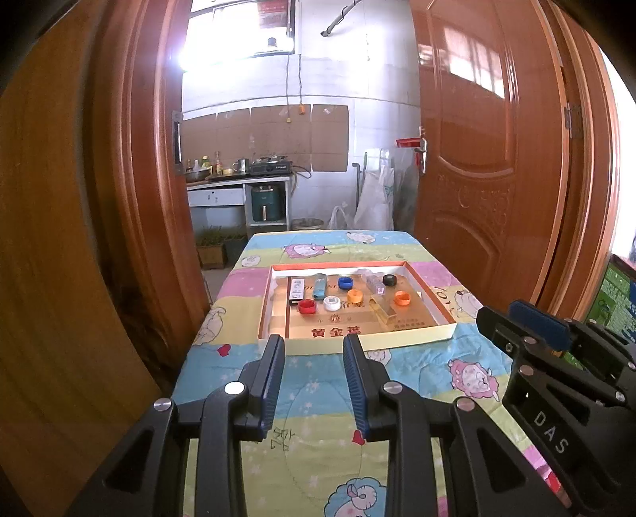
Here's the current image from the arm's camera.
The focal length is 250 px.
what is the distance from camera to point <427, 153> minus the distance to point <245, 357>

approximately 0.67 metres

How far is point <353, 212> from where the picture was taken?

approximately 2.23 metres

Ranking point <463, 272> and point <200, 208> by distance from the camera, which comes out farther?

point <200, 208>

Is it more than 0.8 metres from the camera to point <273, 148>? (yes/no)

yes

Camera distance of point <339, 158>?

approximately 2.06 metres

